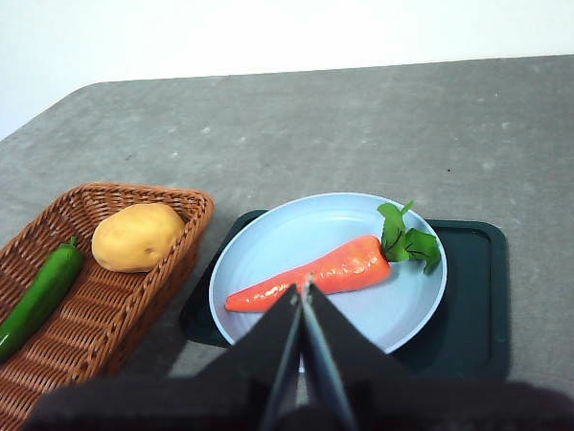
### How far off is the carrot at (323,275) from the plate at (276,242)? (in m) No need to be exact.
0.08

### The spot at pixel (402,82) and the spot at pixel (390,334): distance? (in m) No need to be exact.
0.44

### Do you think the plate at (276,242) or the carrot at (323,275) is closer to the camera?
carrot

### Do you think the spot at pixel (532,100) or the spot at pixel (211,265) is closer to the camera?
spot at pixel (211,265)

### In this picture, how far from the camera is the spot at pixel (429,195)? (in m) No need to be exact.
0.44

### Is it more than 0.4 m from the camera to the spot at pixel (402,82)? Reply YES or NO.
YES

### Tell me which of the spot at pixel (390,334) and the spot at pixel (463,151) is more distant from the lens.
spot at pixel (463,151)

